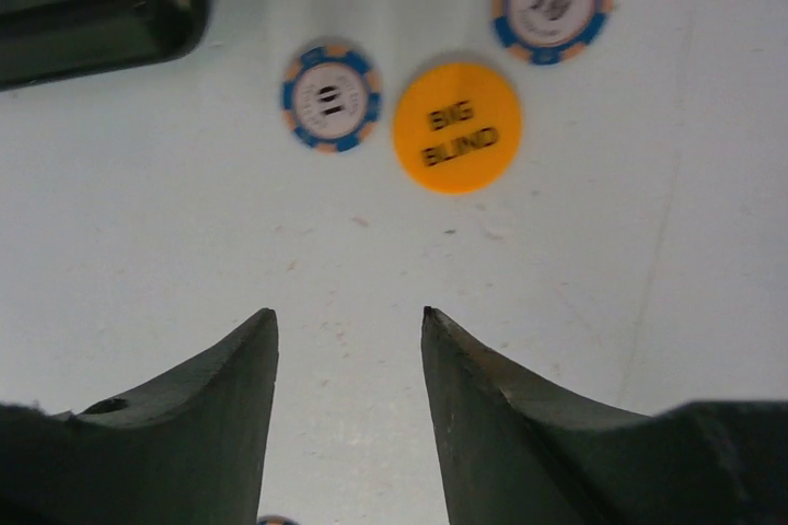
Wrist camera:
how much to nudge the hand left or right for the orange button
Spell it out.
four centimetres to the right
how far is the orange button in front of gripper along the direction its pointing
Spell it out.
eight centimetres
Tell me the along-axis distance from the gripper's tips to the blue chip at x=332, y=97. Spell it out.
eight centimetres
